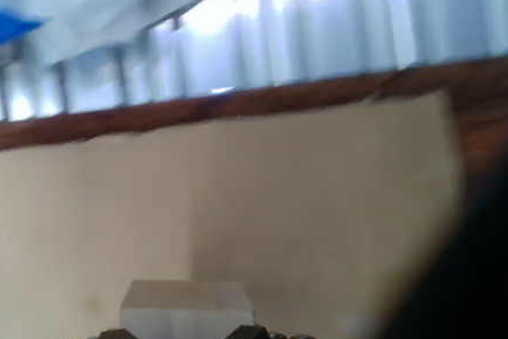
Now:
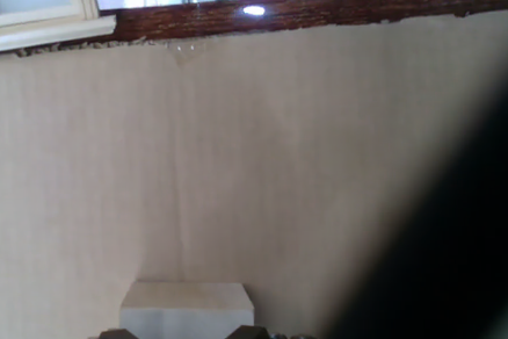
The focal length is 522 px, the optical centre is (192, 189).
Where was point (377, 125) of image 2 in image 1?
[75, 228]
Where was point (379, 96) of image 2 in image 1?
[75, 203]
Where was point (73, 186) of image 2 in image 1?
out of view
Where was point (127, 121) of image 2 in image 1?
out of view
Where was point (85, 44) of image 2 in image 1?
out of view
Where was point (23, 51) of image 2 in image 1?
out of view
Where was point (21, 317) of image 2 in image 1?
out of view
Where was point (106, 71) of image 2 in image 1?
out of view
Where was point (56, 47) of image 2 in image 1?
out of view
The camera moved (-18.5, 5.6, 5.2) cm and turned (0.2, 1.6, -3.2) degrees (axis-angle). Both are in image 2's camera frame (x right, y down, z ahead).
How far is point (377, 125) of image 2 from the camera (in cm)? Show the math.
In image 1: (75, 228)
Lens distortion: small
Without the rotation = (75, 228) rotated by (-0.2, -1.6, 3.2) degrees = (58, 223)
Disparity in x = 58 - 377 = -319 px
Pixels from centre = 58 - 192 = -134 px
Depth = (focal length * move right - pixels from centre * move ahead) / disparity = (522 * (-18.5) - (-134) * 5.2) / (-319) = (-9657 - (-696.8)) / (-319) = -8960.2 / (-319) = 28.1 cm
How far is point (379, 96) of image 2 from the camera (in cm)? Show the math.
In image 1: (75, 203)
Lens distortion: small
Without the rotation = (75, 203) rotated by (-0.2, -1.6, 3.2) degrees = (59, 198)
Disparity in x = 59 - 379 = -320 px
Pixels from centre = 59 - 192 = -133 px
Depth = (focal length * move right - pixels from centre * move ahead) / disparity = (522 * (-18.5) - (-133) * 5.2) / (-320) = (-9657 - (-691.6)) / (-320) = -8965.4 / (-320) = 28.0 cm
